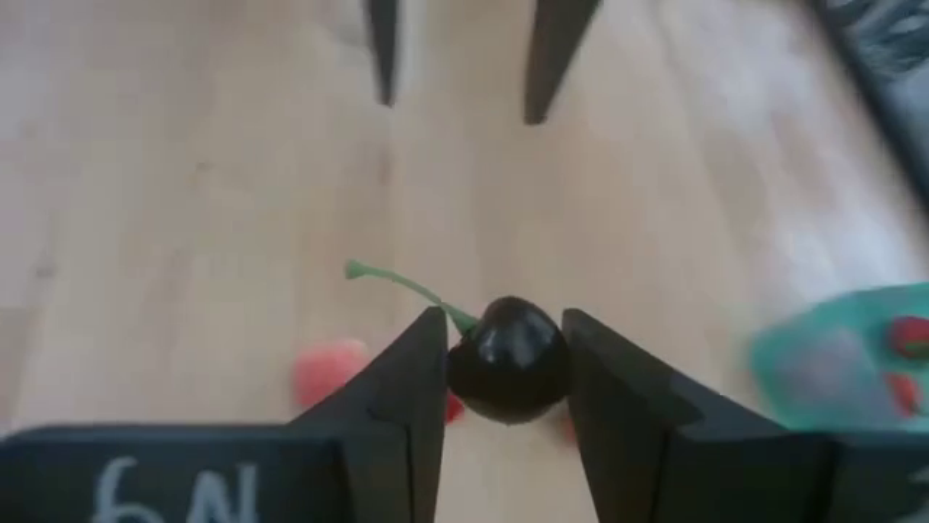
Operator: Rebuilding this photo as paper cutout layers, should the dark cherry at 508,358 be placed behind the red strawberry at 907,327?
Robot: No
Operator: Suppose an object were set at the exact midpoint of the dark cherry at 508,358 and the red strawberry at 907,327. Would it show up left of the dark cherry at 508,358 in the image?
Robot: No
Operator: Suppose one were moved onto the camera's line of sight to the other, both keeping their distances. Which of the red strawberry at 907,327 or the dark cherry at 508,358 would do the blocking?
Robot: The dark cherry
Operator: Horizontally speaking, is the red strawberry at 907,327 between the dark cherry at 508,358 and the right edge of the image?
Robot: Yes
